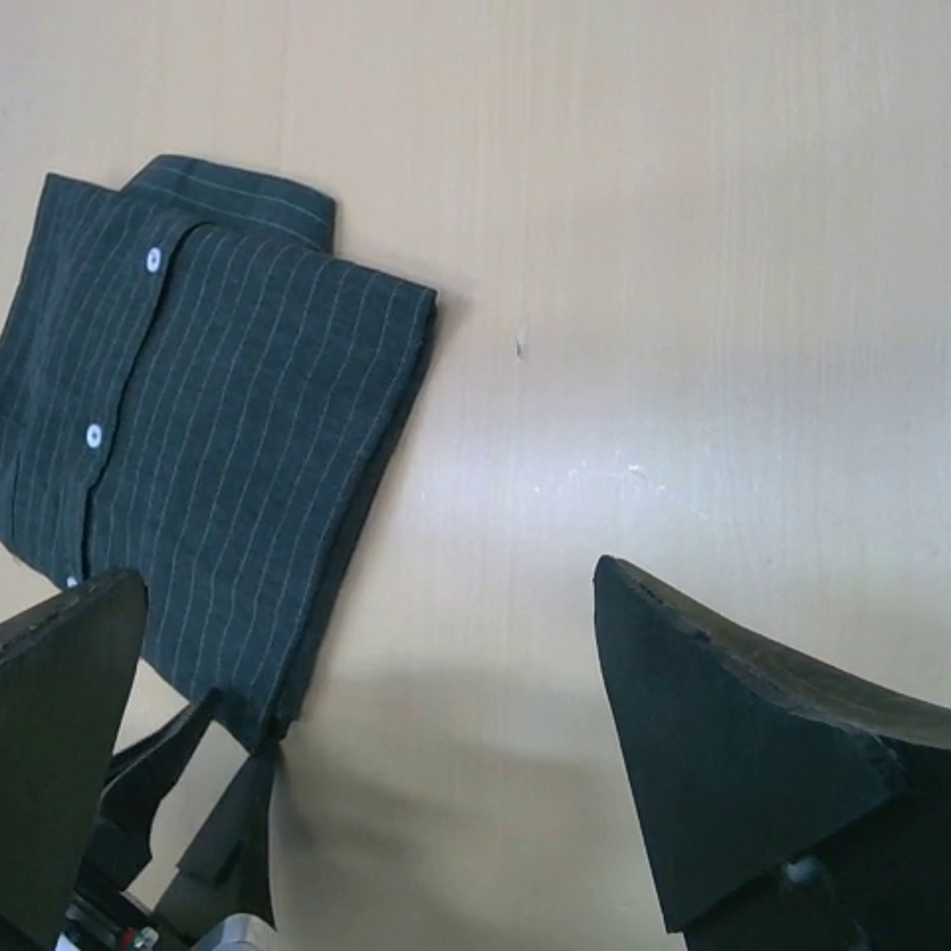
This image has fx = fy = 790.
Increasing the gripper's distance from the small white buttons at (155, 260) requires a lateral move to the right.
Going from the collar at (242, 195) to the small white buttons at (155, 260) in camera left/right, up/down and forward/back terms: 1.5 inches left, 1.4 inches down and 0.5 inches back.
